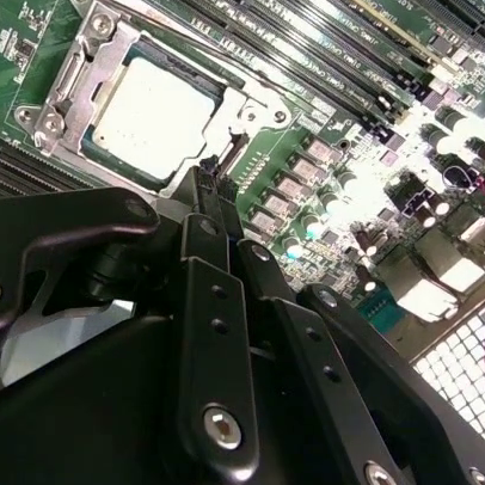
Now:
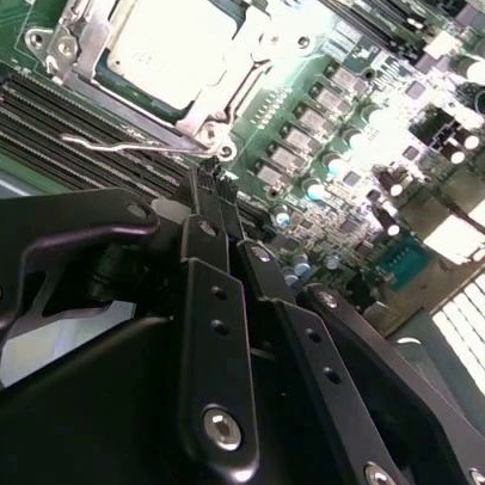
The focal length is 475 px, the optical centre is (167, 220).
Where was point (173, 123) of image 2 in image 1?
[157, 191]
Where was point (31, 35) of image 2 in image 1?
[20, 110]
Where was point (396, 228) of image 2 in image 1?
[371, 285]
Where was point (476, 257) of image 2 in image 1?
[447, 316]
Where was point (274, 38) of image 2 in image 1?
[251, 114]
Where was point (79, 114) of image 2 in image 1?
[67, 182]
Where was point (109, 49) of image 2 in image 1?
[93, 125]
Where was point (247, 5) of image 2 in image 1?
[225, 86]
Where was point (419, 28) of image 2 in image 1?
[389, 108]
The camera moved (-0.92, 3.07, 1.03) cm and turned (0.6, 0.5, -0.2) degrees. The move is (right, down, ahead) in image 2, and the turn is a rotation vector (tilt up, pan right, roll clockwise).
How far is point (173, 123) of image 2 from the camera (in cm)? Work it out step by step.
Same point in image 1: (157, 191)
Lens distortion: small
Without the rotation = (157, 191) rotated by (-0.6, -0.5, 0.2) degrees = (153, 196)
Parallax in y = 196 − 123 = 73 px
Pixels from centre = 196 − 220 = -24 px
Depth = (focal length × move down − pixels from centre × move ahead) / parallax = (475 × 3.07 − (-24) × 1.03) / 73 = (1458.25 − (-24.72)) / 73 = 1482.97 / 73 = 20.3 cm
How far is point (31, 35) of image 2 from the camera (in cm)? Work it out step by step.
Same point in image 1: (20, 110)
Lens distortion: small
Without the rotation = (20, 110) rotated by (-0.6, -0.5, 0.2) degrees = (16, 114)
Parallax in y = 114 − 35 = 79 px
Pixels from centre = 114 − 220 = -106 px
Depth = (focal length × move down − pixels from centre × move ahead) / parallax = (475 × 3.07 − (-106) × 1.03) / 79 = (1458.25 − (-109.18)) / 79 = 1567.43 / 79 = 19.8 cm
